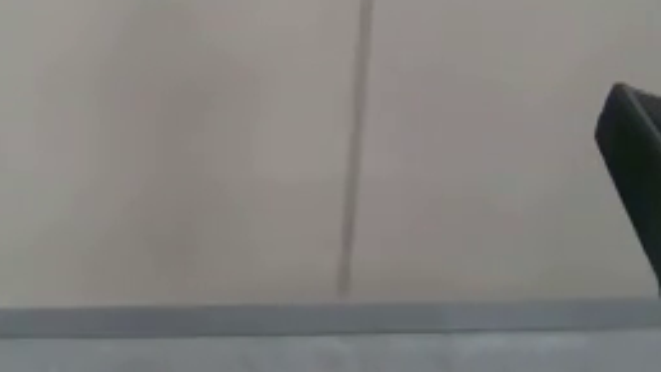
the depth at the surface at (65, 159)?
Approx. 26.6 inches
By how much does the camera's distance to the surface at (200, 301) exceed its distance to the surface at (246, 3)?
Approx. 8.8 inches
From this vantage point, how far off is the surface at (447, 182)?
Approx. 29.1 inches
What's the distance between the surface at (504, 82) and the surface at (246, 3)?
Approx. 8.5 inches
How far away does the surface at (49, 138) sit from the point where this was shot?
Approx. 26.0 inches
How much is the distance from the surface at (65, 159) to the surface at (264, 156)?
Approx. 6.6 inches
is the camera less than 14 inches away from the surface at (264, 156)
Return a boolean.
False
